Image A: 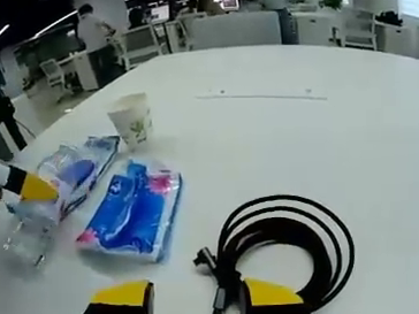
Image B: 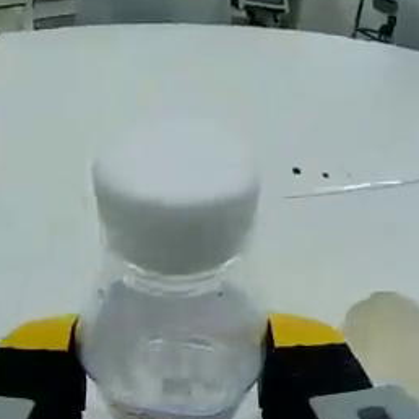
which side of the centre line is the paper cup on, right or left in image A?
left
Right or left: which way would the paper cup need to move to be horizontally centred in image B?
left
